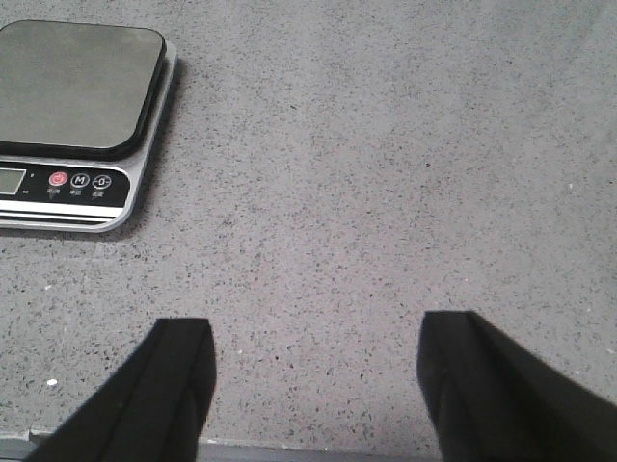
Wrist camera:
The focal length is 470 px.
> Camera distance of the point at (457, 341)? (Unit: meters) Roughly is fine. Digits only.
0.10
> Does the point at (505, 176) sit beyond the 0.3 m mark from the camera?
Yes
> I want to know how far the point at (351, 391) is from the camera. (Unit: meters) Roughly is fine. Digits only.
0.28
